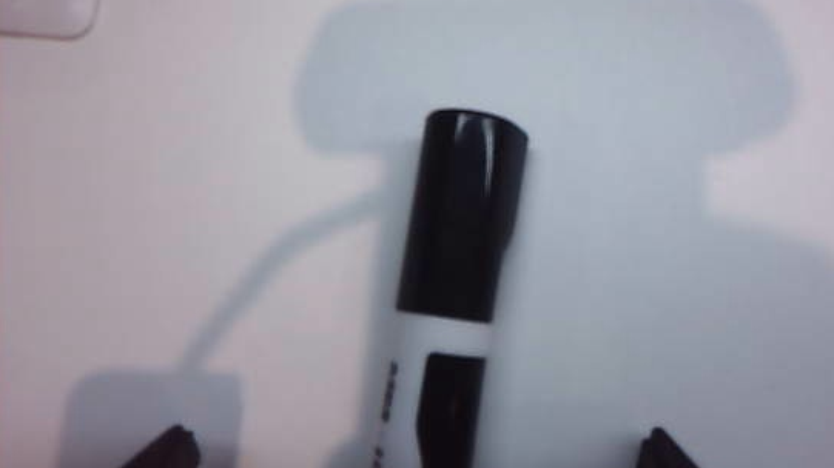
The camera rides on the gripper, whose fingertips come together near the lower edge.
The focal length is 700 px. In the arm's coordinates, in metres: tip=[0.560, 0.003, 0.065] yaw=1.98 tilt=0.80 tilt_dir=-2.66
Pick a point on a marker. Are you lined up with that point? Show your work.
Marker: at (450, 324)
Spot straight below the gripper: (425, 452)
Error right in the image ~ 0.003 m
Error up in the image ~ 0.018 m
Image right, in the arm's axes = (cos(yaw), sin(yaw)) = (cos(1.98), sin(1.98)) = (-0.398, 0.917)
Image up, in the arm's axes = (-sin(yaw), cos(yaw)) = (-0.917, -0.398)
Move = error right * image right + error up * image up = 0.003 * (-0.398, 0.917) + 0.018 * (-0.917, -0.398) = (-0.018, -0.004) m
Goal = tip + move = (0.560, 0.003) + (-0.018, -0.004) = (0.542, -0.001) m
Length of the move = sqrt((-0.018)**2 + (-0.004)**2) = 0.018 m
Lined up (within 0.02 m)? 0.018 < 0.02, so yes
